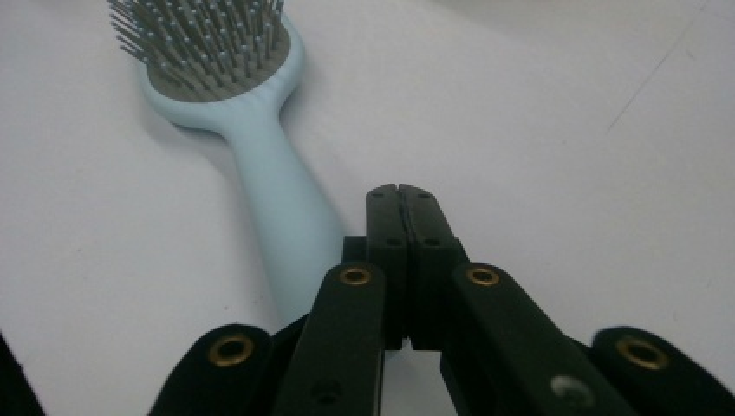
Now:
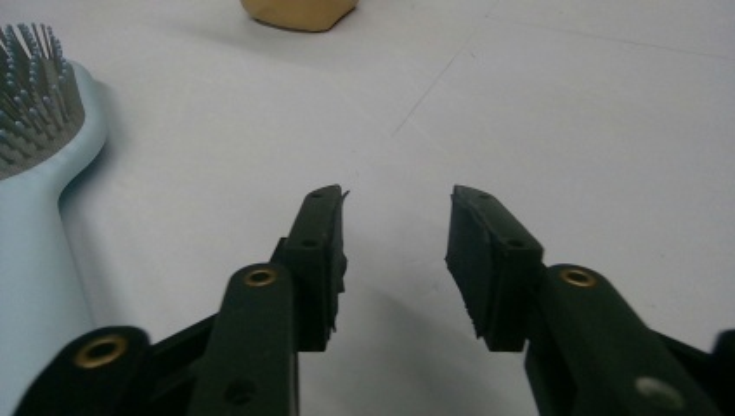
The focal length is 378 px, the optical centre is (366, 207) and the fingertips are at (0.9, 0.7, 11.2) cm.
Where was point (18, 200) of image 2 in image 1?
[247, 121]
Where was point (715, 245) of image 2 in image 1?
out of view
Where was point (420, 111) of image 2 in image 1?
[634, 111]
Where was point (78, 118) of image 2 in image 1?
[288, 46]
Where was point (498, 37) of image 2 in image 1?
[719, 38]
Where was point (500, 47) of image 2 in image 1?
[722, 51]
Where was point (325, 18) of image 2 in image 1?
out of view
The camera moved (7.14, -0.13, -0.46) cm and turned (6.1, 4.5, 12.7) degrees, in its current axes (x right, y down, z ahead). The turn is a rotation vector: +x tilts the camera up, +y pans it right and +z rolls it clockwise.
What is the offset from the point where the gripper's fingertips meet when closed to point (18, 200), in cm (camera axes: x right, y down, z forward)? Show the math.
Match in image 1: (247, 121)
Lens distortion: small
Without the rotation = (247, 121) rotated by (-6.1, -4.5, -12.7) degrees = (204, 192)
Disparity in x = 204 - 18 = 186 px
Pixels from centre = 204 - 366 = -162 px
Depth = (focal length · move right - pixels from centre · move ahead) / disparity = (378 · 7.14 - (-162) · (-0.46)) / 186 = (2698.92 - 74.52) / 186 = 2624.4 / 186 = 14.1 cm
Right of the camera = (x - centre x) · depth / focal length = (18 - 366) · 14.1 / 378 = -13.0 cm
Down from the camera = (y - centre y) · depth / focal length = (200 - 207) · 14.1 / 378 = -0.3 cm
From the fingertips = (right, down, depth) - fingertips = (-13.0, -0.3, 14.1) - (0.9, 0.7, 11.2) = (-13.9, -1.0, 2.9) cm
Would the fingertips close on that exact spot? no
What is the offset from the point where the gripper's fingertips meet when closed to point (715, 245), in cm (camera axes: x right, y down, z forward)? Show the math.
Match in image 1: out of view, so can't triangulate
Estimated depth ≈ 13.3 cm
Right of the camera = (x - centre x) · depth / focal length = (715 - 366) · 13.3 / 378 = 12.3 cm
Down from the camera = (y - centre y) · depth / focal length = (245 - 207) · 13.3 / 378 = 1.3 cm
From the fingertips = (right, down, depth) - fingertips = (12.3, 1.3, 13.3) - (0.9, 0.7, 11.2) = (11.4, 0.6, 2.1) cm
Would the fingertips close on that exact spot? no
